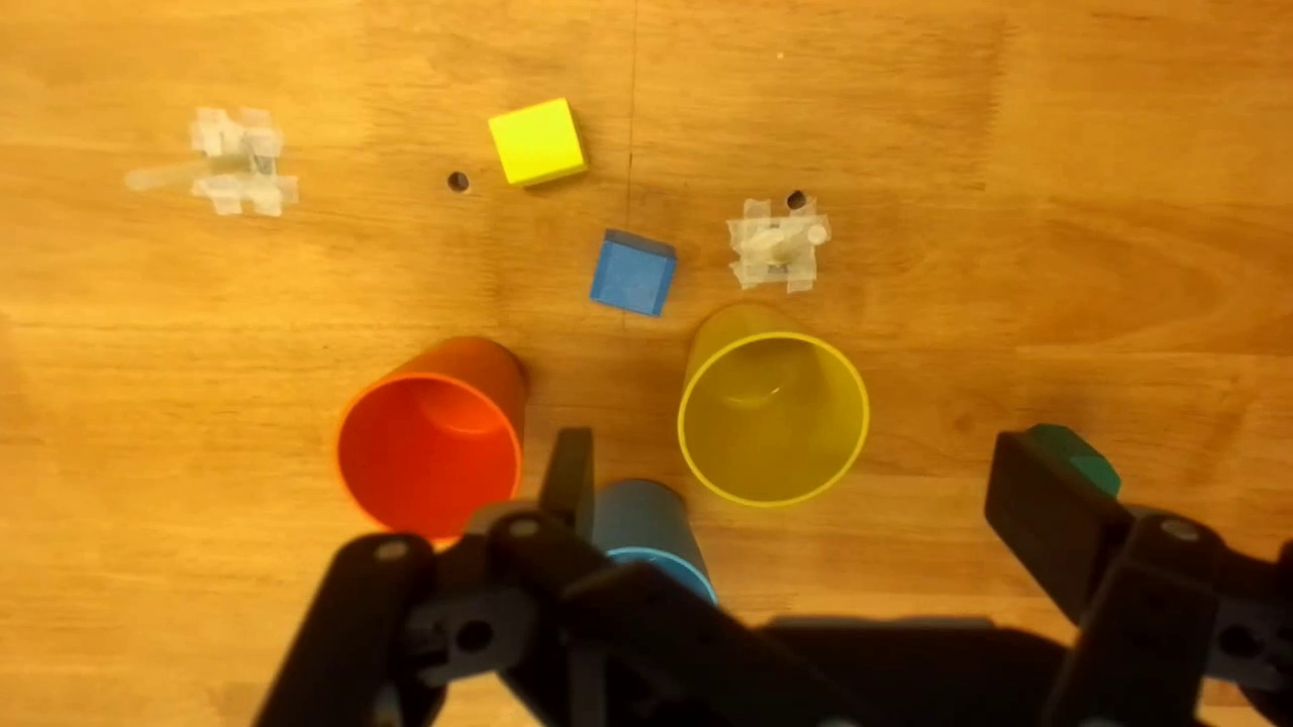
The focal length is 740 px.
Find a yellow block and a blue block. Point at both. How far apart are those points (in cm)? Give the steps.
Yellow block: at (537, 141), depth ≈ 31.7 cm
Blue block: at (634, 272), depth ≈ 33.7 cm
Difference across the image ≈ 6.7 cm
Depth difference = 33.7 − 31.7 = 2.0 cm
Total distance = √(difference across the image² + depth difference²) = √(6.7² + 2.0²) = 7.0 cm
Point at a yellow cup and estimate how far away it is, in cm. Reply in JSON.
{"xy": [773, 420], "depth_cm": 37.1}
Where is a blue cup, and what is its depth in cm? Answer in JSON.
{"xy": [648, 519], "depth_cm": 35.5}
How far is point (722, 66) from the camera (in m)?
0.34
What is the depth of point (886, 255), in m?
0.36
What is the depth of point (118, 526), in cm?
41.5
